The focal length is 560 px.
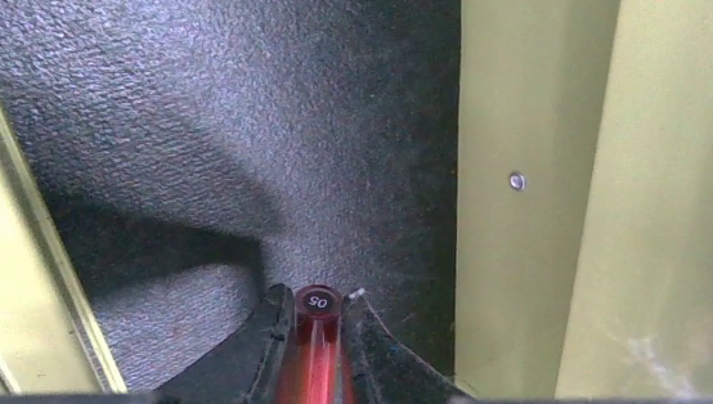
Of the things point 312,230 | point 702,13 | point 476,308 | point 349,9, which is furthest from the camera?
point 476,308

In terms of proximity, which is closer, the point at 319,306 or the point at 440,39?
the point at 319,306

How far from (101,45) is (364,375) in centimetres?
9.0

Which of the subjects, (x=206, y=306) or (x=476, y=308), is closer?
(x=206, y=306)

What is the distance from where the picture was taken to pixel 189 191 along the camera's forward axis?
142mm

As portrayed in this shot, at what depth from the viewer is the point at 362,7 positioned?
150mm

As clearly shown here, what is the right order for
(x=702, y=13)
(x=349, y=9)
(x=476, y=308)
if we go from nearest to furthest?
(x=702, y=13)
(x=349, y=9)
(x=476, y=308)

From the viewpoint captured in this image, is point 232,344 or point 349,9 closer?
point 232,344

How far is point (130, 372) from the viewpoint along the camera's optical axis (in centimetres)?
15.5

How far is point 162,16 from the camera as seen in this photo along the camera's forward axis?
4.87 inches

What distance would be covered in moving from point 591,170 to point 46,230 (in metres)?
0.133

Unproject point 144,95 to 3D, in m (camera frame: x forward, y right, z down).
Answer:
(0.127, -0.049, -0.025)

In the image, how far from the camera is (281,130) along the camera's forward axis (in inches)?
5.93

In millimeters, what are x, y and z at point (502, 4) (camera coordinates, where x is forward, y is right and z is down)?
(153, 39, -52)

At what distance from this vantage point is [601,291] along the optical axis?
136 millimetres

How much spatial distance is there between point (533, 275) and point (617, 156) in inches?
2.50

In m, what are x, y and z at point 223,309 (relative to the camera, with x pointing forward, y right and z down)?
(0.162, -0.040, 0.032)

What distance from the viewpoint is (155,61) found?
126 millimetres

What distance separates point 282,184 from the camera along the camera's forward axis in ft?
0.516

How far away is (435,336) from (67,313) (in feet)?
0.557

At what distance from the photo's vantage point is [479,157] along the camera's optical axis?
0.598 feet

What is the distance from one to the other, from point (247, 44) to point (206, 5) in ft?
0.044

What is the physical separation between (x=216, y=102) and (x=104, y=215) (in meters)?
0.039
